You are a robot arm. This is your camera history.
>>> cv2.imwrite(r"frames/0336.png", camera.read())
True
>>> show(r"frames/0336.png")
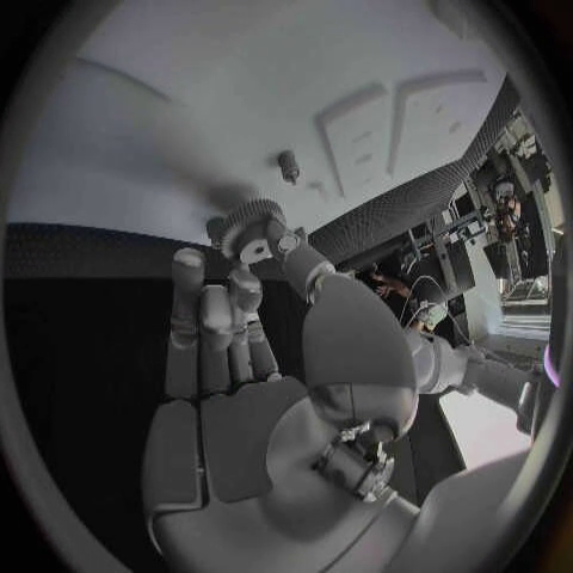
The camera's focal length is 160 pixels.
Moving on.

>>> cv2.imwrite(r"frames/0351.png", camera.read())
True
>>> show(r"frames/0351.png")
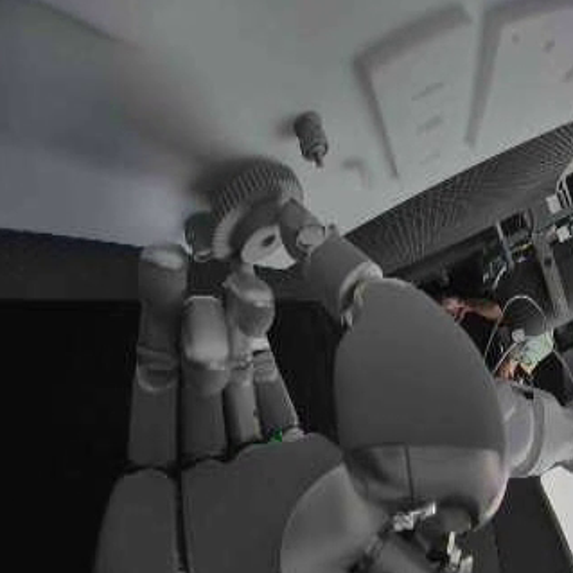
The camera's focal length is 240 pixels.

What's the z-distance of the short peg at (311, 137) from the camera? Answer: 10.3 cm
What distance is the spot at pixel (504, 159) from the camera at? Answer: 18.4 cm
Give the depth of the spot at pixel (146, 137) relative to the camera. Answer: 8.7 cm
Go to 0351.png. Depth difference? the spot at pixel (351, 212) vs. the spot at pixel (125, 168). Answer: 12.6 cm
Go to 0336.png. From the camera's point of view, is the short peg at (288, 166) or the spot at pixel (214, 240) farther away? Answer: The spot at pixel (214, 240)
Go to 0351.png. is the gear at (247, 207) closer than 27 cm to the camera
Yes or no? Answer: Yes
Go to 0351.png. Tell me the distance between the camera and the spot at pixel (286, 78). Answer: 8.5 cm
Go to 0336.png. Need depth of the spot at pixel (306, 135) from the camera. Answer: 9.6 cm
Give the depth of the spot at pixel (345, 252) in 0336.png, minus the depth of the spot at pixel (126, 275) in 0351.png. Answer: 34.3 cm
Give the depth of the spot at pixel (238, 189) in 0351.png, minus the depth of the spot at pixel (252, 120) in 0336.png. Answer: 4.5 cm
